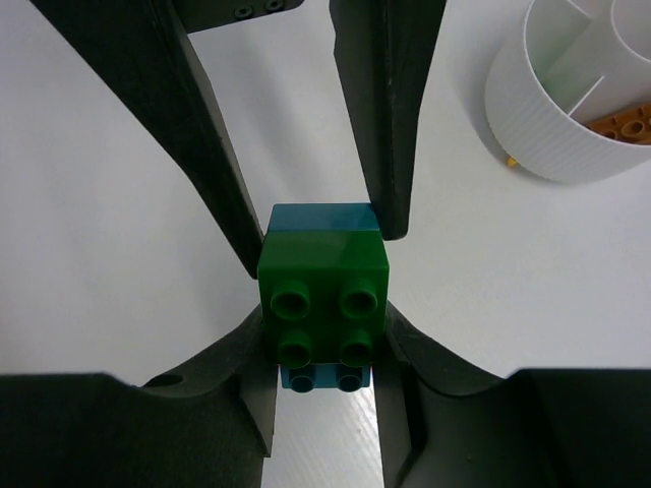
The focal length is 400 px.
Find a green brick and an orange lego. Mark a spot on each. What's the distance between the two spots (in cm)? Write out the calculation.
Green brick: at (321, 279), depth ≈ 10.1 cm
Orange lego: at (629, 126), depth ≈ 28.2 cm
Offset across the image ≈ 23.5 cm
Depth offset = 28.2 - 10.1 = 18.1 cm
Straight-line distance = sqrt(offset across the image^2 + depth offset^2) = sqrt(23.5^2 + 18.1^2) = 29.7 cm
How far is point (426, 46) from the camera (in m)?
0.09
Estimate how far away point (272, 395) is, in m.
0.12
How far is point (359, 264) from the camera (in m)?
0.10
